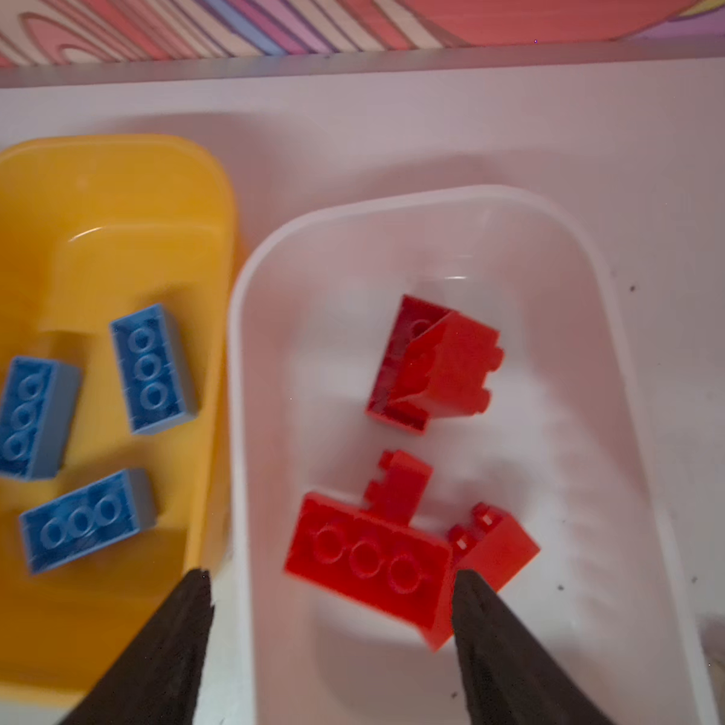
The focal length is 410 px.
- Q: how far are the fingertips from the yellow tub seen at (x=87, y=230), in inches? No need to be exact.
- About 11 in straight-line.
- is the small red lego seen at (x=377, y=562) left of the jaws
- no
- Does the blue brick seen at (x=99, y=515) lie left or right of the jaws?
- For the blue brick seen at (x=99, y=515), it's left.
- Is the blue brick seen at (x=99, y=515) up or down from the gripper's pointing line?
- For pointing at the blue brick seen at (x=99, y=515), the required vertical shift in the gripper frame is down.
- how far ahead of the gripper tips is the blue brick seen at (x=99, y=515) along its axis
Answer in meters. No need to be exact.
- Looks like 0.10 m.
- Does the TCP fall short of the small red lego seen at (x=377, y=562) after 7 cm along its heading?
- no
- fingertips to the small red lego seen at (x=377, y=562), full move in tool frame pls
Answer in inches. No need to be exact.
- Move the gripper 1 in to the right, 2 in down and 2 in forward.
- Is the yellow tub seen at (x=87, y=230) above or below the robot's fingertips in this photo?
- The yellow tub seen at (x=87, y=230) appears above the robot's fingertips in the photo.
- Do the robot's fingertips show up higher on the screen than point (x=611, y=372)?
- No.
